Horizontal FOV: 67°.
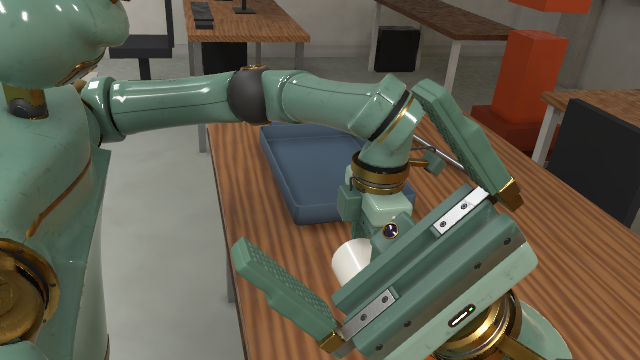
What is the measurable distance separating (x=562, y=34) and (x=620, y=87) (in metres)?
0.821

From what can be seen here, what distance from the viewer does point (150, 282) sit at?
201.2cm

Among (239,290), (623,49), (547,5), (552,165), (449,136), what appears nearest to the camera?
(449,136)

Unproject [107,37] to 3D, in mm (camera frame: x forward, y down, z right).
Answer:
(477, -139, -208)

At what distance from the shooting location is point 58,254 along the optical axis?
1.622 feet

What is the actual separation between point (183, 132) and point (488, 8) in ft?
12.967

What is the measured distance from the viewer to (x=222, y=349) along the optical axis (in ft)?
5.691

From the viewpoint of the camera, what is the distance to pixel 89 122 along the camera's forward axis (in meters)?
0.720

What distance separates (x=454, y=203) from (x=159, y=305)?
1.821m

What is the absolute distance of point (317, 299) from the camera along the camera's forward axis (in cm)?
27.9

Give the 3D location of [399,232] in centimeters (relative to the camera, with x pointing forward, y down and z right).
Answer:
(31.2, 3.4, 5.1)

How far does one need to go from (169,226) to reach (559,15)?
15.036 feet

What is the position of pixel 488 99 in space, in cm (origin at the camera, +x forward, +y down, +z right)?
(439.6, -72.6, 151.9)

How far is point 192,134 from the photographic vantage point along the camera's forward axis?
3.314 meters

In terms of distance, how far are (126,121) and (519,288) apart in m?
0.787

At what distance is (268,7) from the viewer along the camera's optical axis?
140.95 inches

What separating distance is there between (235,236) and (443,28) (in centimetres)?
285.9

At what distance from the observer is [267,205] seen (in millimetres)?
1171

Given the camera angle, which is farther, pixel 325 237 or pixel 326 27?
pixel 326 27

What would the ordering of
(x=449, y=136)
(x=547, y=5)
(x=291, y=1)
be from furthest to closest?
(x=291, y=1) → (x=547, y=5) → (x=449, y=136)

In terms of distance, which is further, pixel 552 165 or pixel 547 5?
pixel 547 5

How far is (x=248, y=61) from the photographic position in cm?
495.1

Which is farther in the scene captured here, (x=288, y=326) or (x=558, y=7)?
(x=558, y=7)
